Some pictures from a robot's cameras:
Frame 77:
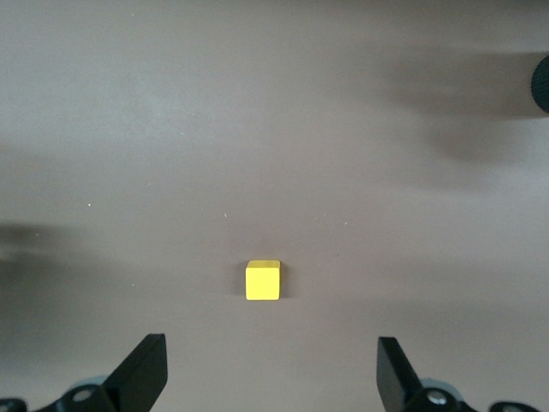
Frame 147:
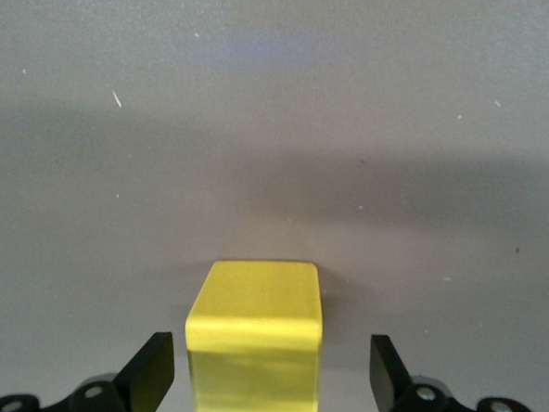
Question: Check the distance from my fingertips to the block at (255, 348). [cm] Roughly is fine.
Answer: Around 4 centimetres, I'd say.

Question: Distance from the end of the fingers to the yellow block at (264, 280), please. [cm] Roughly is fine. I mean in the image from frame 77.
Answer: 37 centimetres, roughly.

